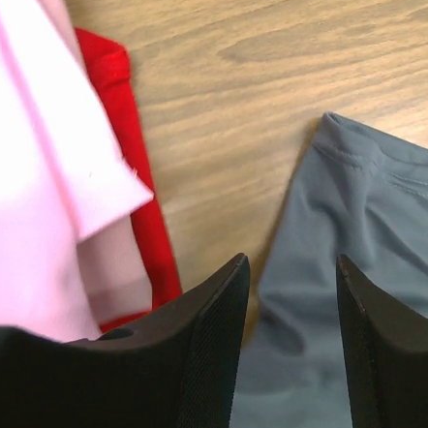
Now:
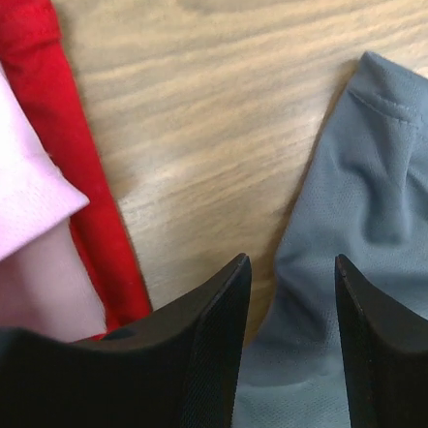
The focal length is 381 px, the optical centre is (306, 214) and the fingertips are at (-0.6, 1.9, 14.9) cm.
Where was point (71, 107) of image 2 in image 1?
[133, 130]
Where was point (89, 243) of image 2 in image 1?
[139, 239]
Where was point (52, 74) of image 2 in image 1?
[122, 104]
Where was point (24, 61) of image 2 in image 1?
[104, 94]
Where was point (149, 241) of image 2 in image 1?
[181, 241]
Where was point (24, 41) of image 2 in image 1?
[106, 79]
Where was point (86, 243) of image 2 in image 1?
[137, 239]
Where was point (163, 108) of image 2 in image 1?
[202, 133]
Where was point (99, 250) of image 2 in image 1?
[146, 245]
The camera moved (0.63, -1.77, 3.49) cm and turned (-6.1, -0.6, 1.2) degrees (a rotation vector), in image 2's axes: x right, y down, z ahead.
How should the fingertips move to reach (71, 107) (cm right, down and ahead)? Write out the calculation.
Same point in image 1: (133, 130)
Lens distortion: small
Corrected for the turn = (133, 130) rotated by (6.1, 0.6, -1.2) degrees = (131, 91)
Parallax in x = 131 - 71 = 60 px
Pixels from centre = 131 - 306 = -175 px
Depth = (focal length × move right - pixels from centre × move ahead) / parallax = (381 × 0.63 - (-175) × 3.49) / 60 = (240.03 - (-610.75)) / 60 = 850.78 / 60 = 14.2 cm
Right of the camera = (x - centre x) × depth / focal length = (71 - 306) × 14.2 / 381 = -8.8 cm
Down from the camera = (y - centre y) × depth / focal length = (107 - 214) × 14.2 / 381 = -4.0 cm
From the fingertips = (right, down, depth) - fingertips = (-8.8, -4.0, 14.2) - (-0.6, 1.9, 14.9) = (-8.2, -5.9, -0.7) cm
Is that point where the fingertips would close? no
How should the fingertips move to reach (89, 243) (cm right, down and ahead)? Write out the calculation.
Same point in image 1: (139, 239)
Lens distortion: small
Corrected for the turn = (139, 239) rotated by (6.1, 0.6, -1.2) degrees = (144, 202)
Parallax in x = 144 - 89 = 55 px
Pixels from centre = 144 - 306 = -162 px
Depth = (focal length × move right - pixels from centre × move ahead) / parallax = (381 × 0.63 - (-162) × 3.49) / 55 = (240.03 - (-565.38)) / 55 = 805.41 / 55 = 14.6 cm
Right of the camera = (x - centre x) × depth / focal length = (89 - 306) × 14.6 / 381 = -8.3 cm
Down from the camera = (y - centre y) × depth / focal length = (243 - 214) × 14.6 / 381 = 1.1 cm
From the fingertips = (right, down, depth) - fingertips = (-8.3, 1.1, 14.6) - (-0.6, 1.9, 14.9) = (-7.7, -0.8, -0.3) cm
Is that point where the fingertips would close? no
